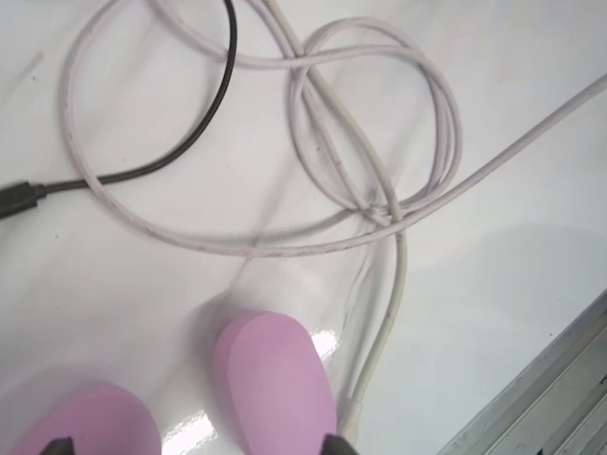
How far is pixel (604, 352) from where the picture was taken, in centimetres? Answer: From where the picture was taken, pixel (604, 352) is about 30.7 cm away.
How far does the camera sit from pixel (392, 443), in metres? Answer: Pixel (392, 443) is at a depth of 0.208 m.
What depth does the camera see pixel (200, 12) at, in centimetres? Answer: Pixel (200, 12) sits 18.6 cm from the camera.
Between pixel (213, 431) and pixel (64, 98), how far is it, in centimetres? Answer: The 3D distance between pixel (64, 98) and pixel (213, 431) comes to 14.2 cm.
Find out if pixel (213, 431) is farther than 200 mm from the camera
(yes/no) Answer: no
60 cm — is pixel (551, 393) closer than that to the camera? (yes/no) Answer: yes
